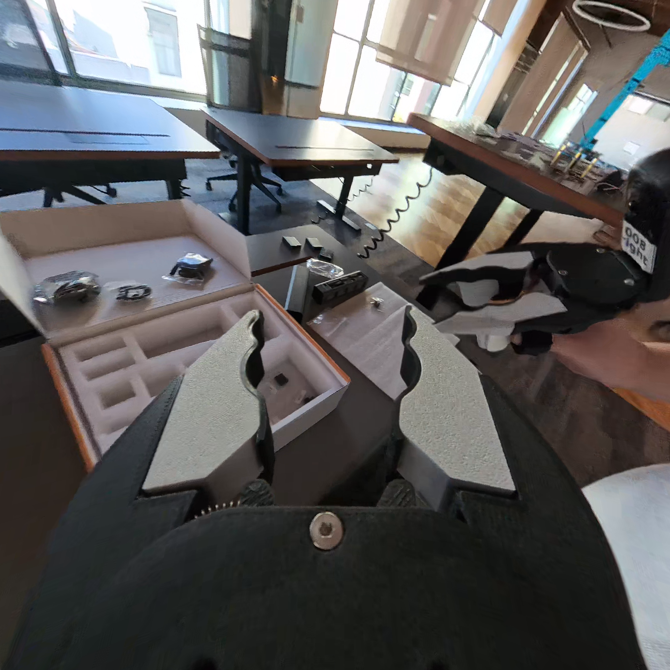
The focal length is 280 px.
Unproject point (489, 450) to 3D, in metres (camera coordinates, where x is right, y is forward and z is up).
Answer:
(0.037, 0.068, -0.028)

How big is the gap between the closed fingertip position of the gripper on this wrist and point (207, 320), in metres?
0.441

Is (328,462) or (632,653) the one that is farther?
(328,462)

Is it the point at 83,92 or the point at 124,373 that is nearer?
the point at 124,373

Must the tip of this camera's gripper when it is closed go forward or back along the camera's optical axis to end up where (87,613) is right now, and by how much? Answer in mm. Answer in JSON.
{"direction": "back", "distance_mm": 111}

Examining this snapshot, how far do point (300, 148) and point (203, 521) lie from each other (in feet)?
6.612

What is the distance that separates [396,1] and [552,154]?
14.710 ft

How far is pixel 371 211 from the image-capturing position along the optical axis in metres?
3.034

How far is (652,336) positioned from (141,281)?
13.584 ft

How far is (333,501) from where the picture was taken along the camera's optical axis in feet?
1.313

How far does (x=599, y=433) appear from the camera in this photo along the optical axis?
166.0 centimetres

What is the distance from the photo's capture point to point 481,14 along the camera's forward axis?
4595mm

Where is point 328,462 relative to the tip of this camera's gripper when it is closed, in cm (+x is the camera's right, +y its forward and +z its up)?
(-0.9, 30.0, -21.9)

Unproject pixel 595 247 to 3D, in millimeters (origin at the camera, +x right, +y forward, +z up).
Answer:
(228, 246, 76)

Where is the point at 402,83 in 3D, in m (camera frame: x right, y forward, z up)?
(1.126, 4.711, 4.214)

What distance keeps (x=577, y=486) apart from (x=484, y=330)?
0.196m

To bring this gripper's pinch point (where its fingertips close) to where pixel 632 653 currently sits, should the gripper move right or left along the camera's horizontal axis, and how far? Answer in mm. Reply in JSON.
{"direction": "right", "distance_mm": 44}

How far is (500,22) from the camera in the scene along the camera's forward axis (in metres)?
4.742

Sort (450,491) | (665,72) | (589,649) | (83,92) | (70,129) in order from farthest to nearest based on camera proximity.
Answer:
(665,72)
(83,92)
(70,129)
(450,491)
(589,649)

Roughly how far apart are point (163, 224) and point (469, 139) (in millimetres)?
912

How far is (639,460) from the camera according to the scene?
159.2 cm

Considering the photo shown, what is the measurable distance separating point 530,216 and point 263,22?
9.048 feet

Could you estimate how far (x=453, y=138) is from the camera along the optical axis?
0.870 meters

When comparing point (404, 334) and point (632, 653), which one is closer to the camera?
point (632, 653)

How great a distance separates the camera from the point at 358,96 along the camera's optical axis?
4335 mm

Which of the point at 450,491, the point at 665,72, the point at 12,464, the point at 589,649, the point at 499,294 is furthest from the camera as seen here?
the point at 665,72

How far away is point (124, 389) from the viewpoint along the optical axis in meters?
0.389
